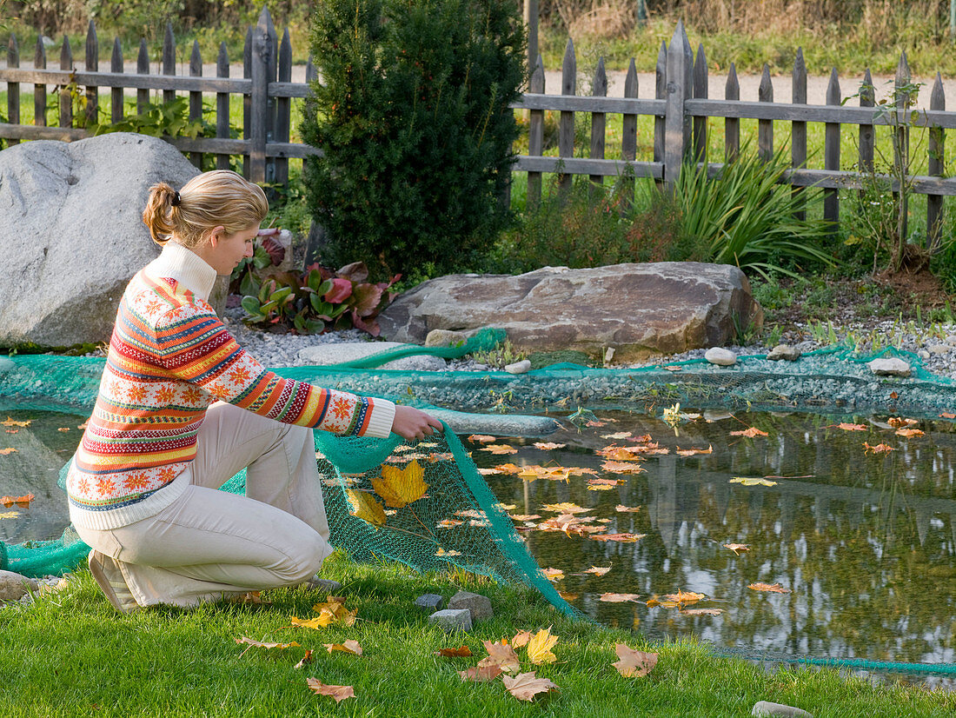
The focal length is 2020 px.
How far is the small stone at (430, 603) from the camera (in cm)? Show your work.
Opposite edges: (415, 600), (442, 605)
Physical span ≈ 7.9 cm
Span in pixels = √((442 - 415)² + (605 - 600)²) = 27 px
Depth = focal length · physical span / span in pixels = 2020 · 7.9 / 27 = 591.0 cm
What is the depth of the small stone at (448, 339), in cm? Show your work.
Opposite edges: (425, 338), (467, 338)
Physical span ≈ 27.0 cm
Span in pixels = 467 - 425 = 42 px
Depth = focal length · physical span / span in pixels = 2020 · 27.0 / 42 = 1298.6 cm
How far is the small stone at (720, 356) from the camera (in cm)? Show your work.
Opposite edges: (704, 353), (736, 360)
Physical span ≈ 18.9 cm
Span in pixels = √((736 - 704)² + (360 - 353)²) = 33 px
Depth = focal length · physical span / span in pixels = 2020 · 18.9 / 33 = 1156.9 cm
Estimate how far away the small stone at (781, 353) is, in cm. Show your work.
Opposite edges: (768, 353), (800, 354)
Physical span ≈ 19.6 cm
Span in pixels = √((800 - 768)² + (354 - 353)²) = 32 px
Depth = focal length · physical span / span in pixels = 2020 · 19.6 / 32 = 1237.2 cm
